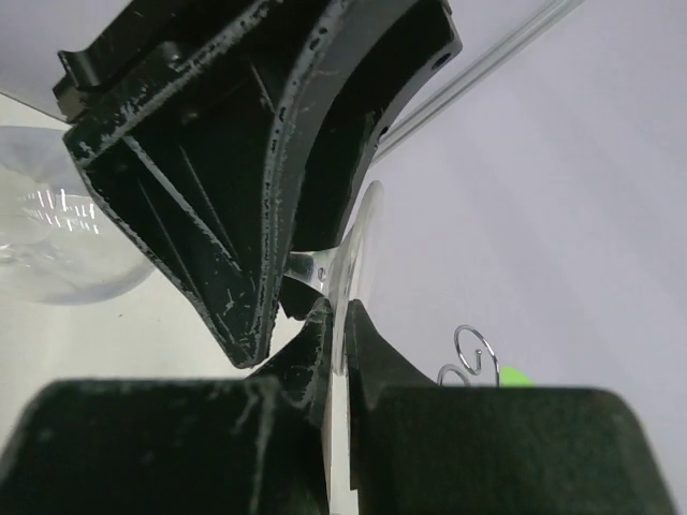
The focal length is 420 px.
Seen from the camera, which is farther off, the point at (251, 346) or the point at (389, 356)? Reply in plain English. The point at (251, 346).
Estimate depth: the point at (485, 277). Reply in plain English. The point at (485, 277) sits about 71.2 centimetres away.
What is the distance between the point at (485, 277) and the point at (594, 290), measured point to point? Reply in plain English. I'd say 16.3 centimetres.
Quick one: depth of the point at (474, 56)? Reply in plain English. The depth is 78.4 centimetres.
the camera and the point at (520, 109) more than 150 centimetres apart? no
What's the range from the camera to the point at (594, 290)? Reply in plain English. 61.3 centimetres or so.
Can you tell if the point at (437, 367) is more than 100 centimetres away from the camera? no
